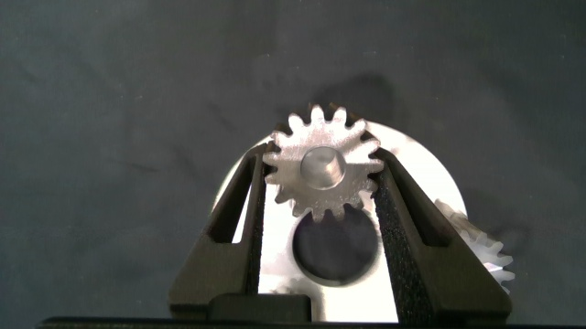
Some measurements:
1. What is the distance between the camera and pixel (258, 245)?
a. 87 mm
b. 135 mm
a
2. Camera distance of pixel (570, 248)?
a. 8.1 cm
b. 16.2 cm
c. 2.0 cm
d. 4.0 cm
b
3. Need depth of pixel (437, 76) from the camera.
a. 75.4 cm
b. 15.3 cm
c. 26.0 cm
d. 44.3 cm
b
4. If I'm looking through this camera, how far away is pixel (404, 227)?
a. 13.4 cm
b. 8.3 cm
b
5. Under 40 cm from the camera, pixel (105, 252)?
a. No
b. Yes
b
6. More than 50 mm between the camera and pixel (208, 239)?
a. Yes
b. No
a
